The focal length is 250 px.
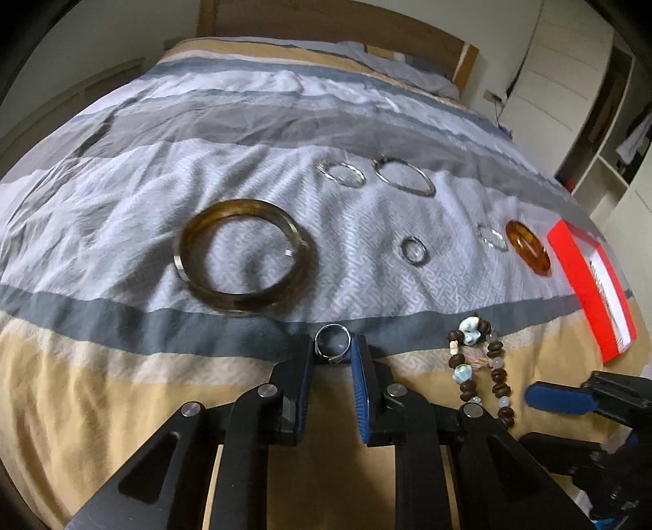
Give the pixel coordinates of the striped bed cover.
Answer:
(122, 387)

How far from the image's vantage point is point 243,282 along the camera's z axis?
0.401ft

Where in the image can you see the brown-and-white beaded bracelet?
(479, 371)

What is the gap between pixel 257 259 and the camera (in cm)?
13.3

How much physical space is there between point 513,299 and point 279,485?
7.76 inches

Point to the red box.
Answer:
(587, 285)

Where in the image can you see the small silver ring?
(332, 345)

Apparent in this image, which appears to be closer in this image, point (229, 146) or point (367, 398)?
point (367, 398)

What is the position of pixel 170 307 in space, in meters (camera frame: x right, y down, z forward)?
(-0.078, 0.014, 0.104)

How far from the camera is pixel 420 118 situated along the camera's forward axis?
0.464 metres

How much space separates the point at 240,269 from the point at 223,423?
80mm

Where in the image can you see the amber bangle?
(528, 248)

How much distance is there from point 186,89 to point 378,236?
1.699 feet

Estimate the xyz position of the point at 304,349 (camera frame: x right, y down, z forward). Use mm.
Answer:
(-11, 30, 102)

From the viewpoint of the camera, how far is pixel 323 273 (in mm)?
138

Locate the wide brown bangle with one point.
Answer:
(245, 255)

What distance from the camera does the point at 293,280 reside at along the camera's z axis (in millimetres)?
130

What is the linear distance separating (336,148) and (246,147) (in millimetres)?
91

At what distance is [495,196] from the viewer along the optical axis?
279mm

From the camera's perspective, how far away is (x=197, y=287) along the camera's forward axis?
0.112m

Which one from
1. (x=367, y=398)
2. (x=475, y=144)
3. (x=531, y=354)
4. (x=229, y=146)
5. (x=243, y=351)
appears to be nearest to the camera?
(x=367, y=398)

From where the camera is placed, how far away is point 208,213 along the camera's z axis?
0.453 ft

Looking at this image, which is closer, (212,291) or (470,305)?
(212,291)
